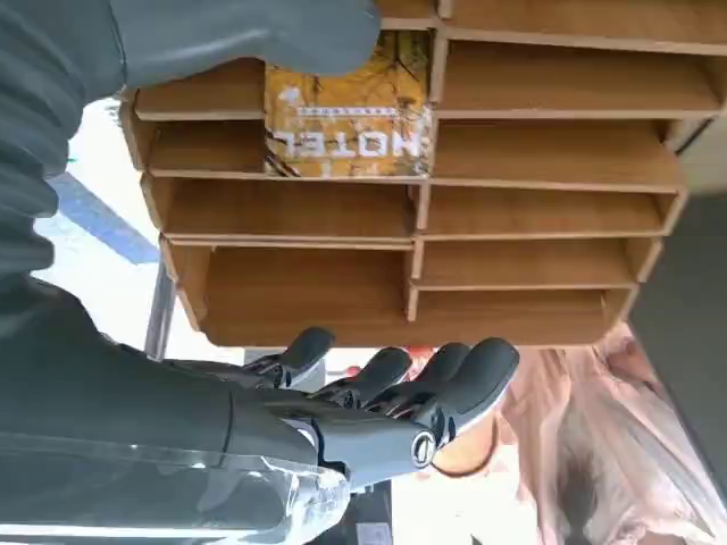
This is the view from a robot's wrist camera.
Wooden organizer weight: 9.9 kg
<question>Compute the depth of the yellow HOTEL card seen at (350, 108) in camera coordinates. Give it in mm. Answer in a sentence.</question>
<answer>The z-distance from the camera to the yellow HOTEL card seen at (350, 108) is 161 mm.</answer>
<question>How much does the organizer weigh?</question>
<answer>The organizer weighs 9.9 kg.</answer>
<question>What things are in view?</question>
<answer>Robot hand, wooden organizer, yellow card, clear plastic</answer>
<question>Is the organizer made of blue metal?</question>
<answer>No, it looks like brown wood.</answer>
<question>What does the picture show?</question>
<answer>A dark robotic hand is in front of a wooden organizer with many compartments, with a yellow printed card by one side and crumpled clear plastic nearby.</answer>
